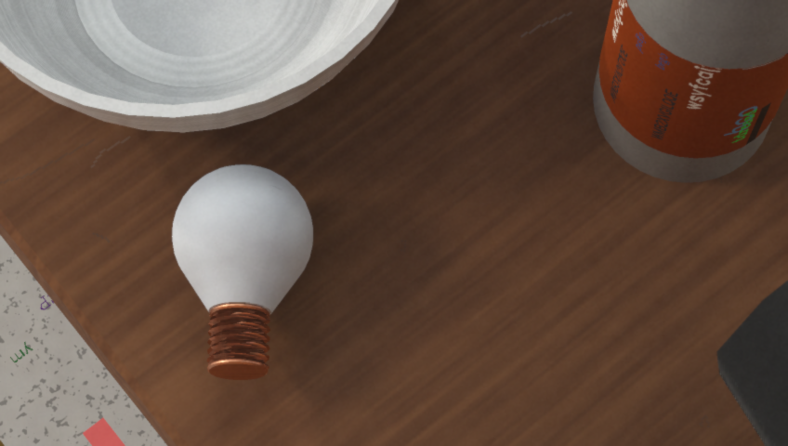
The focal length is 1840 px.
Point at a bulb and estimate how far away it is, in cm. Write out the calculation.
Pixel: (242, 258)
Edge pixels: (173, 247), (288, 289)
Apparent size = sqrt((288 - 173)**2 + (289 - 247)**2) = 122 px
True size ~ 2.7 cm
Depth = focal length * true size / apparent size = 1840 * 2.7 / 122 = 40.7 cm
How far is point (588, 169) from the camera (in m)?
0.443
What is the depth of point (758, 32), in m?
0.372
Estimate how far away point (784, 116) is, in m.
0.448
